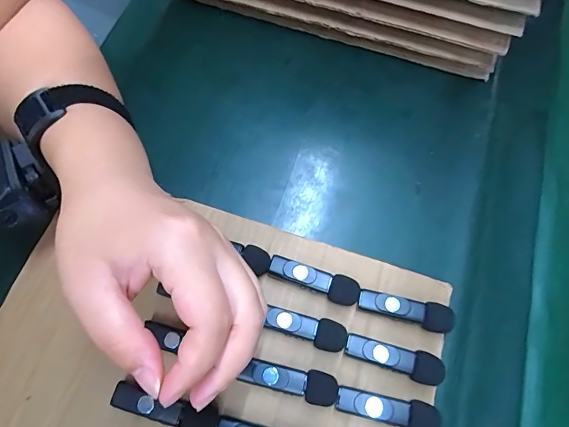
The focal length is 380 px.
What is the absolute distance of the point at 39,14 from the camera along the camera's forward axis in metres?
0.275

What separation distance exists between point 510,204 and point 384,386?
175 millimetres

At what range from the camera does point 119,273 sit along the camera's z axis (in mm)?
170

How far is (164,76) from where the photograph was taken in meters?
0.359

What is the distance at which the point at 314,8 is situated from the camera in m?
0.335

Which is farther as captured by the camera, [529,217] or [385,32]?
[385,32]

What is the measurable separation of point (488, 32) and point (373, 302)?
0.776ft

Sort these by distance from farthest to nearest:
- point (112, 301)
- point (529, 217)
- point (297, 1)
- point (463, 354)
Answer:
point (297, 1) → point (529, 217) → point (463, 354) → point (112, 301)

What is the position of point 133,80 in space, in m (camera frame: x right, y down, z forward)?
(-0.144, -0.126, 0.358)

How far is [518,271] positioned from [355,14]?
25.0cm

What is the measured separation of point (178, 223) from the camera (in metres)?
0.166

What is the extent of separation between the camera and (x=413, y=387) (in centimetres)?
24.6

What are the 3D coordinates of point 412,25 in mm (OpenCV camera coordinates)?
(109, -160, 321)

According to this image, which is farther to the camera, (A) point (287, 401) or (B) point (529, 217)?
(B) point (529, 217)

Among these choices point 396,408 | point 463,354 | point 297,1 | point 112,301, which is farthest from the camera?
point 297,1

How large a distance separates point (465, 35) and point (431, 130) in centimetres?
8.0

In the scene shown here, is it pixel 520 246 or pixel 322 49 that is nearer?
pixel 520 246

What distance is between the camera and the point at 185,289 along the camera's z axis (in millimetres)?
157

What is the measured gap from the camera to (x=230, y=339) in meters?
0.174

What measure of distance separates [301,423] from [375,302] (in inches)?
3.62

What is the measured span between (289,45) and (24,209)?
258 mm

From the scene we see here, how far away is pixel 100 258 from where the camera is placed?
166 millimetres

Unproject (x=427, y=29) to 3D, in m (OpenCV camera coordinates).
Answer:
(0.122, -0.156, 0.321)
